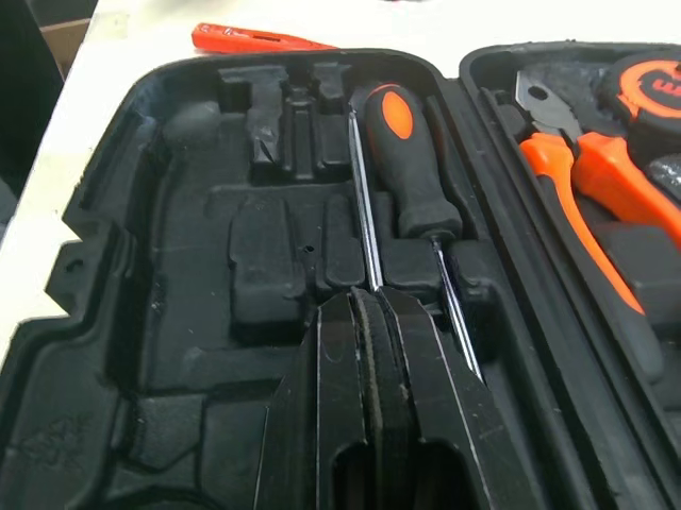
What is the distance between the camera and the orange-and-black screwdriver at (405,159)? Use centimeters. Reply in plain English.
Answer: 16.3 cm.
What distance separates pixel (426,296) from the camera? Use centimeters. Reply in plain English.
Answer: Close to 13.2 cm.
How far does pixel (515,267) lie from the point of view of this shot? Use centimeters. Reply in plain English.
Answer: That's 13.0 cm.
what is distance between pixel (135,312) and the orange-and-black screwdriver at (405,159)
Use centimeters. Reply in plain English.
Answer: Looks like 11.1 cm.
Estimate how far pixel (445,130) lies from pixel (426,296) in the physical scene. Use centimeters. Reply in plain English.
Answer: I'd say 8.2 cm.
